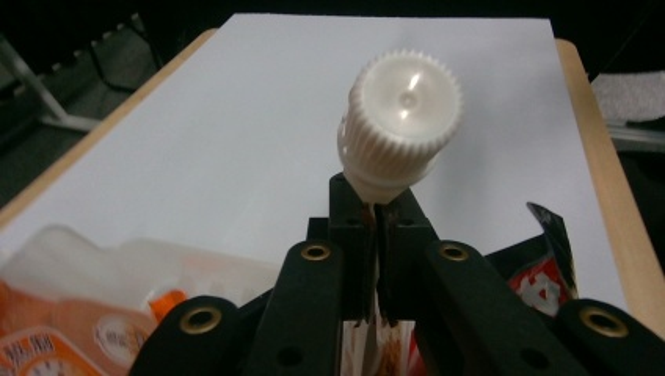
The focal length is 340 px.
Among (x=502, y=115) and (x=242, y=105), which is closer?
(x=502, y=115)

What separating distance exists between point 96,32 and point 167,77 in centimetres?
215.6

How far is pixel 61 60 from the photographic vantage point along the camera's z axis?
1938mm

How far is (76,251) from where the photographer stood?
19.7 centimetres

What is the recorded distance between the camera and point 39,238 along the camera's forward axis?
0.594ft

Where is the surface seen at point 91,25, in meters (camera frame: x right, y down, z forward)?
(-1.467, -0.993, 2.056)

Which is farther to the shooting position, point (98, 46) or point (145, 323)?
point (98, 46)

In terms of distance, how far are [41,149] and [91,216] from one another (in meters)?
1.564

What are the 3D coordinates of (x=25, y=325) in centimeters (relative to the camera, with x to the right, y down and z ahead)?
(-12.7, 5.6, 14.0)

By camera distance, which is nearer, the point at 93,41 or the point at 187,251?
the point at 187,251

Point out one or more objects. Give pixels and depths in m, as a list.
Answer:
- white ribbed cap (403, 118): 0.073 m

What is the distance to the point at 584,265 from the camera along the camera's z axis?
23.6 cm

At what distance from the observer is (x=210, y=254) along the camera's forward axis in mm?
271

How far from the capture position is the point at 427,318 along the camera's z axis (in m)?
0.073

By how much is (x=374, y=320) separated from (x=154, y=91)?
1.540 ft

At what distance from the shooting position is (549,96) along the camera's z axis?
36.8 centimetres

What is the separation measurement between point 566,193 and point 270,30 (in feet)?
1.548

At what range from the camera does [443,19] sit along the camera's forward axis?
0.512 m
